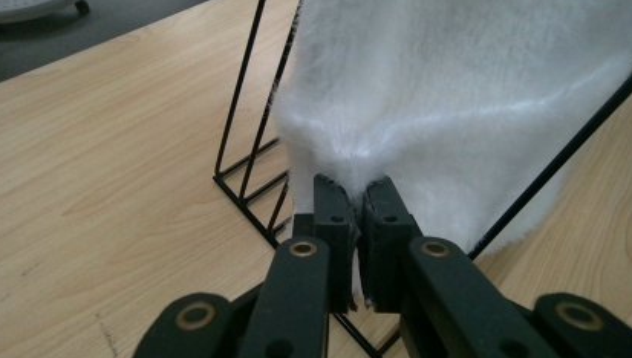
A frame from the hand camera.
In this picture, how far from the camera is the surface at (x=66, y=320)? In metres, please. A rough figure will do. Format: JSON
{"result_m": 0.19}
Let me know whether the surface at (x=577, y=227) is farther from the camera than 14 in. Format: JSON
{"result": false}
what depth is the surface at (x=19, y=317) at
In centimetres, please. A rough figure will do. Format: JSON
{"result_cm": 19}
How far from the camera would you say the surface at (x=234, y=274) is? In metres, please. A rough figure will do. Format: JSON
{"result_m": 0.20}
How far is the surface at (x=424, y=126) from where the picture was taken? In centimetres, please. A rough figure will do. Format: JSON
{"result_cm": 10}
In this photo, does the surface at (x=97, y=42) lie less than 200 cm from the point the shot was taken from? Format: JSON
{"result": true}
